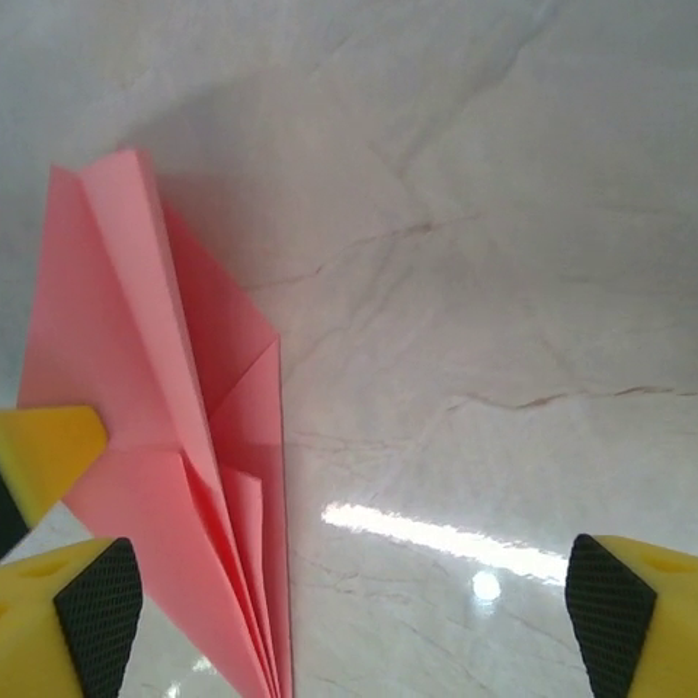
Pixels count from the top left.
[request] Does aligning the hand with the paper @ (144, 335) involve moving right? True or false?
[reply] false
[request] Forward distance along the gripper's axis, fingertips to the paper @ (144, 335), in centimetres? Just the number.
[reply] 9.8
